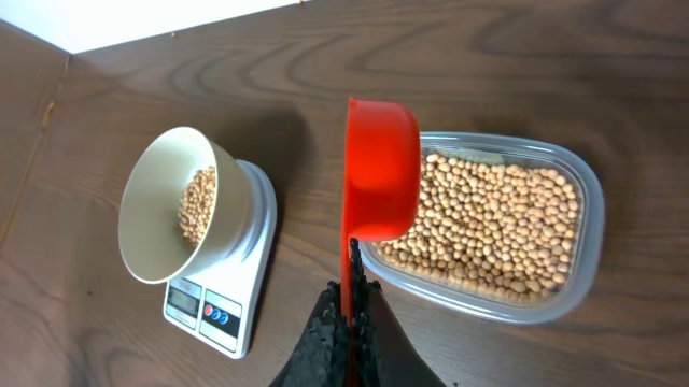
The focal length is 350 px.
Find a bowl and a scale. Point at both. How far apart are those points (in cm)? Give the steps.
Bowl: at (162, 259), depth ≈ 39.8 cm
Scale: at (211, 297), depth ≈ 41.4 cm
Gap across the image ≈ 7.0 cm
Depth gap = 41.4 - 39.8 = 1.6 cm
Straight-line distance = √(gap across the image² + depth gap²) = √(7.0² + 1.6²) = 7.2 cm
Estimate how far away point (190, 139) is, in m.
0.386
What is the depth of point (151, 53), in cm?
68.0
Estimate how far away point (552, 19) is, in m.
0.308
